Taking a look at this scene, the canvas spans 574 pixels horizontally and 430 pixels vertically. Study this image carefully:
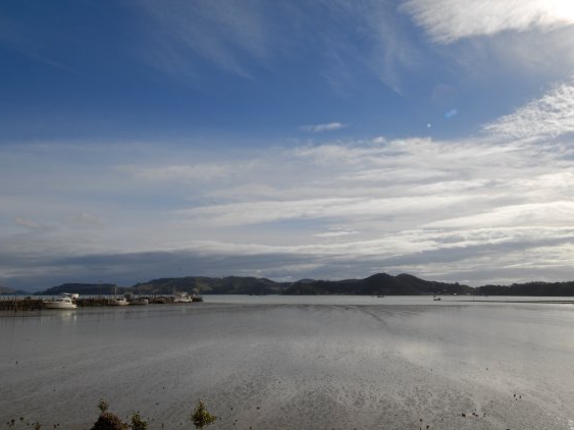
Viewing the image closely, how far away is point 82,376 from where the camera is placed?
1034 inches

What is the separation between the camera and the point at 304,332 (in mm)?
53011

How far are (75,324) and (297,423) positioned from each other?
172 feet

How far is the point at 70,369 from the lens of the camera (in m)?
28.4

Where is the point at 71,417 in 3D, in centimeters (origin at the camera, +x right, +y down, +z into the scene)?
(-775, 731, 1815)

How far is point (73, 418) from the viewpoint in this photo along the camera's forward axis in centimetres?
1801

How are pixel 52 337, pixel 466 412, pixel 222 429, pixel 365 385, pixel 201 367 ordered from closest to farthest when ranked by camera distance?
pixel 222 429 < pixel 466 412 < pixel 365 385 < pixel 201 367 < pixel 52 337

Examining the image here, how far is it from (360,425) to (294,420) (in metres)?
2.37

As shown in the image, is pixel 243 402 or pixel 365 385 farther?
pixel 365 385

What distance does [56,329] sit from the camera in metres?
54.4

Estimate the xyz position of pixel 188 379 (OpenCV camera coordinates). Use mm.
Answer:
(-5041, 8401, 25768)

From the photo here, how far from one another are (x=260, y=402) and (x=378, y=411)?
4786 mm

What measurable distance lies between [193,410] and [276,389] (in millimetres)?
5164

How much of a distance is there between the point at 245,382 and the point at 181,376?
382 centimetres

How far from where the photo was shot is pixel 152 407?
65.3 feet

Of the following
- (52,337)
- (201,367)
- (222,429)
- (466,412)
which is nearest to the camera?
(222,429)

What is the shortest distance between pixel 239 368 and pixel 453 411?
42.9ft

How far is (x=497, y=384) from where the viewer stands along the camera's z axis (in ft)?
83.3

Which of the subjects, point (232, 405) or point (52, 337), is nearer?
point (232, 405)

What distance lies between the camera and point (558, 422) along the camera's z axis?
1869 cm

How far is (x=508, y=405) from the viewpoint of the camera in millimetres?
21178

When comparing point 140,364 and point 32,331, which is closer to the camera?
point 140,364

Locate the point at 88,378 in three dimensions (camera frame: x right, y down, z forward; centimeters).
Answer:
(-1016, 837, 2574)
